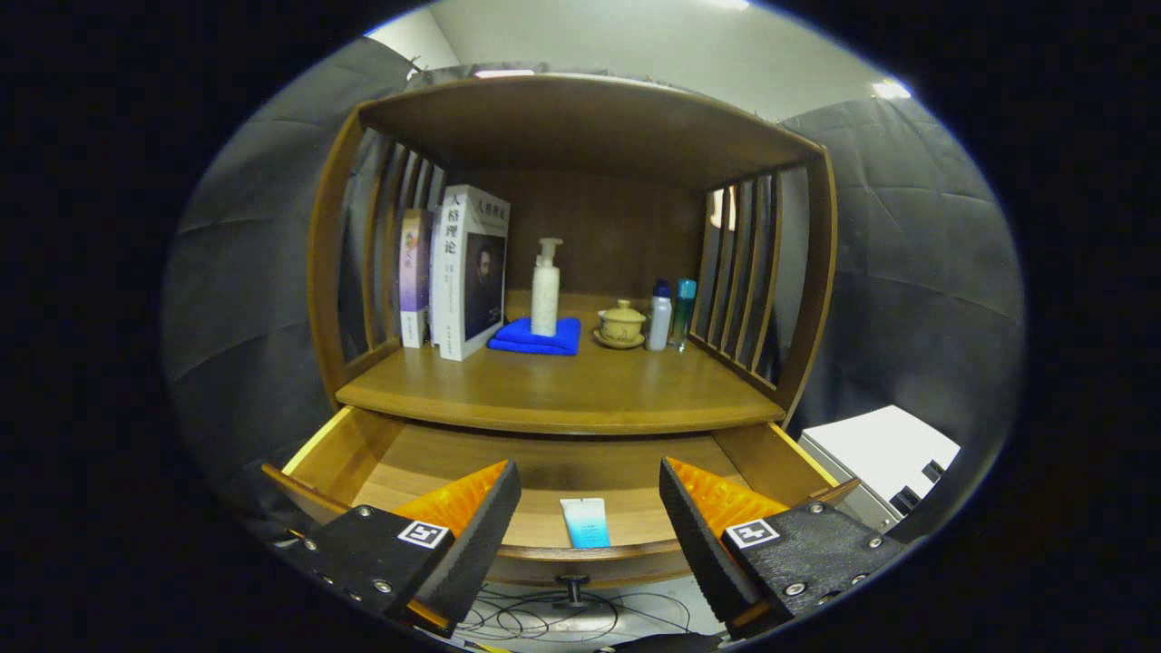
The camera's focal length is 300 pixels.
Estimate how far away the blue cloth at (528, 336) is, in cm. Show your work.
True size ~ 13.8 cm
Opposite edges: (494, 336), (579, 336)
Size in the image = 579 - 494 = 85 px
Depth = focal length * true size / size in the image = 300 * 13.8 / 85 = 48.7 cm
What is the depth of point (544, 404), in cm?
30.3
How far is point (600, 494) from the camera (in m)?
0.297
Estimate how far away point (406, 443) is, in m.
0.332
